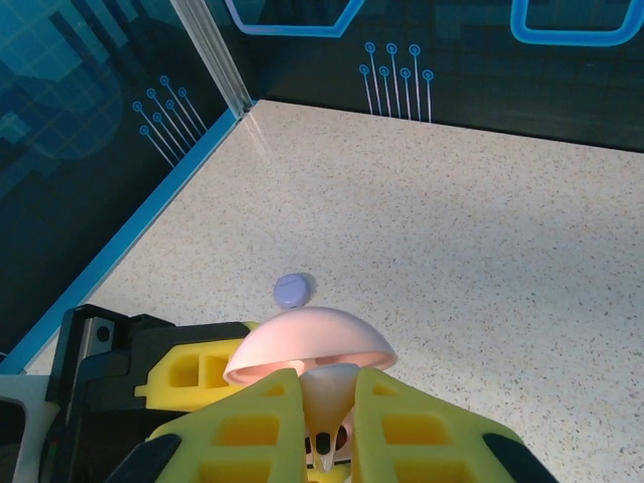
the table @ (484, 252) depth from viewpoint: 50.0 cm
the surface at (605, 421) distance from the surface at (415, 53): 51.4 cm
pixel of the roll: Can't see any roll
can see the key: Nope
